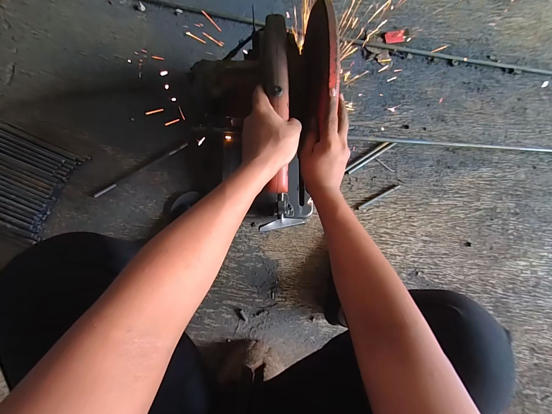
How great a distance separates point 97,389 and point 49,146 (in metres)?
0.83

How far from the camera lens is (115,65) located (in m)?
0.79

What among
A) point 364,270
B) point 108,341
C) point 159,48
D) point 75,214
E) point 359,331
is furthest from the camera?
point 159,48

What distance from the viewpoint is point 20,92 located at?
0.76 metres

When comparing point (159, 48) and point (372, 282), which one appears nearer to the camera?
point (372, 282)

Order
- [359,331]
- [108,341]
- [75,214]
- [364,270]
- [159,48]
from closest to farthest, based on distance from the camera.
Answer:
[108,341] → [359,331] → [364,270] → [75,214] → [159,48]

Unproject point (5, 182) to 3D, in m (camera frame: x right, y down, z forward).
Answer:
(-0.728, -0.067, 0.687)

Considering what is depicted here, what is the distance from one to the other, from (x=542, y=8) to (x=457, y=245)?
3.186 feet

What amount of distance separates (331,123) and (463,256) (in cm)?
68.8

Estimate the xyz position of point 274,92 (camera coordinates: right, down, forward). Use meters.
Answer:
(-0.002, -0.162, 0.361)

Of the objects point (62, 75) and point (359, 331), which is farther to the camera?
point (62, 75)

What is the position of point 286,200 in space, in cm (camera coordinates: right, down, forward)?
(2.6, -1.7, 66.7)

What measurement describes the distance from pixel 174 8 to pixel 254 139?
0.81m

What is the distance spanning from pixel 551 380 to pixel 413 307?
890mm

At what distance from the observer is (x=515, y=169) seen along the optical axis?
832 mm

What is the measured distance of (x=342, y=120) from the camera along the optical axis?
0.40 metres

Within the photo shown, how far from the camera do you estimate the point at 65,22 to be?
81.7 cm

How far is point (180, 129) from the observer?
758mm

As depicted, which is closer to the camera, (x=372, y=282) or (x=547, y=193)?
(x=372, y=282)

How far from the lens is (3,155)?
2.259ft

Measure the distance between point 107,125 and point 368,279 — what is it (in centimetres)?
82.9

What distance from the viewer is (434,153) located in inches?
32.26

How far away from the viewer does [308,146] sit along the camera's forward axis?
1.348 ft
